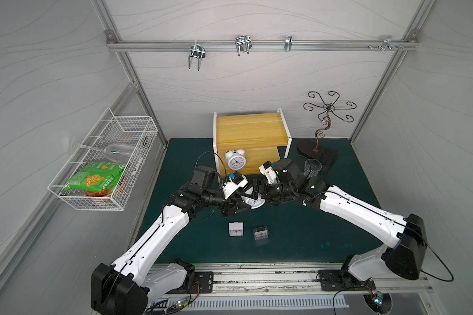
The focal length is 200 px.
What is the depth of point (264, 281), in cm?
76.2
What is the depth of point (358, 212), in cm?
47.6
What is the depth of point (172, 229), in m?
0.483
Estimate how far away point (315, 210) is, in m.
0.545
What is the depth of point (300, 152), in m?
1.171
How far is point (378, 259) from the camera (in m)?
0.511
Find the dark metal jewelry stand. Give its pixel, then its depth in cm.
(327, 157), 100.6 cm
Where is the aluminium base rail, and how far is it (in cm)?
(321, 279), 74.6 cm
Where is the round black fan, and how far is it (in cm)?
(381, 303), 72.6 cm
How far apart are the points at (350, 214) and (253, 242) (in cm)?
48.9
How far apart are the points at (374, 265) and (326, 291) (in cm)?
29.3
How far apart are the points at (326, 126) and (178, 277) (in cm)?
89.7
